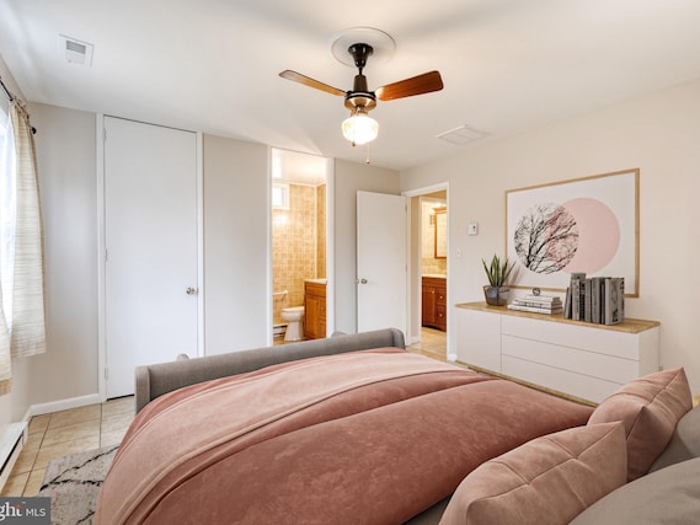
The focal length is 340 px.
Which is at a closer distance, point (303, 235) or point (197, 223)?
point (197, 223)

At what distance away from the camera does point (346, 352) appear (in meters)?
1.96

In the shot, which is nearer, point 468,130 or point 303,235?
point 468,130

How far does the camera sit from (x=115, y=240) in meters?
2.97

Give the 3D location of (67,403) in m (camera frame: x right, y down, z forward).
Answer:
(-2.27, 1.13, 2.83)

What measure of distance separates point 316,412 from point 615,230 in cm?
280

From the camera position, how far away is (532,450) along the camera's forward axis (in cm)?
63

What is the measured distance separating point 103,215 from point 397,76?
259 cm

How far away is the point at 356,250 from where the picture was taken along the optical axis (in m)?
4.23

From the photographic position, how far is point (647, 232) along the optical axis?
249 centimetres

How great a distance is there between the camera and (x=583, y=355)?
249 centimetres

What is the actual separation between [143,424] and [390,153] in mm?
3466

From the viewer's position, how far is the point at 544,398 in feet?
3.76

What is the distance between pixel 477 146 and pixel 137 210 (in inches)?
132

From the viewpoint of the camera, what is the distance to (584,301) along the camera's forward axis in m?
2.54

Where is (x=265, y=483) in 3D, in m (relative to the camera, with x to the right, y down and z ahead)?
(-0.18, 0.46, 0.73)

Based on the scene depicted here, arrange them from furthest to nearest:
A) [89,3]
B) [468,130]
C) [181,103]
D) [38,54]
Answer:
[468,130] > [181,103] > [38,54] > [89,3]

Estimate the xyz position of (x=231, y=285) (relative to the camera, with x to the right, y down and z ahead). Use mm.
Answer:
(-1178, 234, 3485)

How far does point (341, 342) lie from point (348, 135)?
1187 millimetres

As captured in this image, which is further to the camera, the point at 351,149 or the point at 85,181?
the point at 351,149

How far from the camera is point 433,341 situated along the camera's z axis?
192 inches

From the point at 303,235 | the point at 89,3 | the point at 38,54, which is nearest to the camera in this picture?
the point at 89,3

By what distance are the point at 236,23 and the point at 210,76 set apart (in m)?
0.61
